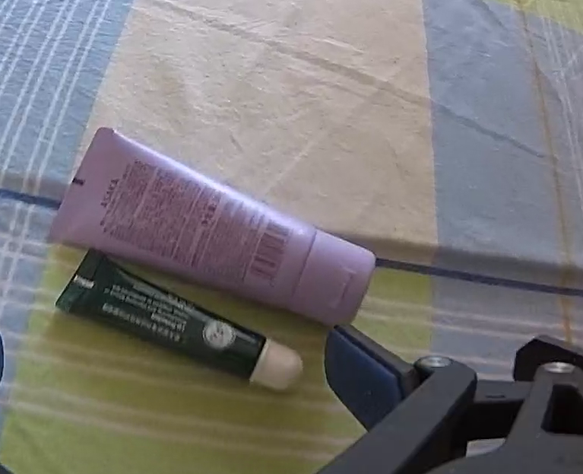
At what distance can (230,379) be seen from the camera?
18.6 cm

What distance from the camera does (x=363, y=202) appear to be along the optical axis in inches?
8.91

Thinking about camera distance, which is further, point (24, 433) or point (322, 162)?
point (322, 162)

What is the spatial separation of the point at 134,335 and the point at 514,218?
169mm

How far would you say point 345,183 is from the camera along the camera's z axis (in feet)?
0.747

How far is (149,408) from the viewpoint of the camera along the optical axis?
176 millimetres

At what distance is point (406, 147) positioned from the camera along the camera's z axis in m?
0.243

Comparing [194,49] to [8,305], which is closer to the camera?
[8,305]

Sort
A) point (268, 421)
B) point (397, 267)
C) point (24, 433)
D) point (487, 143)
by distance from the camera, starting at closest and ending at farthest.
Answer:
point (24, 433) < point (268, 421) < point (397, 267) < point (487, 143)

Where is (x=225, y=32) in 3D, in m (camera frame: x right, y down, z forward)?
(-0.028, -0.093, 0.246)

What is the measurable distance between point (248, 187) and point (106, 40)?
9.4cm

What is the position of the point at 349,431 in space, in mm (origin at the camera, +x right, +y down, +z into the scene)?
(22, 67, 189)

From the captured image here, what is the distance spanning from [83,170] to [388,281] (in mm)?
122

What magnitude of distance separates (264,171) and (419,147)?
2.90 inches

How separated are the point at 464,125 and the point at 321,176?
82mm

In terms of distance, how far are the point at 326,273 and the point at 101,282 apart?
0.248 ft

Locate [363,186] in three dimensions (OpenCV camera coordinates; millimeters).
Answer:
(30, -20, 229)

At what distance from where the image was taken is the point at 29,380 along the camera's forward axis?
168 mm

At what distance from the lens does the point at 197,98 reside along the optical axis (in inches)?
8.97

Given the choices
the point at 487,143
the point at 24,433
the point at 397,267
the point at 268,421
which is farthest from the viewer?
the point at 487,143

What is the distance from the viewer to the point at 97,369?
177mm

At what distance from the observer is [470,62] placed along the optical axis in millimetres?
277

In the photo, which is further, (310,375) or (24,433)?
(310,375)
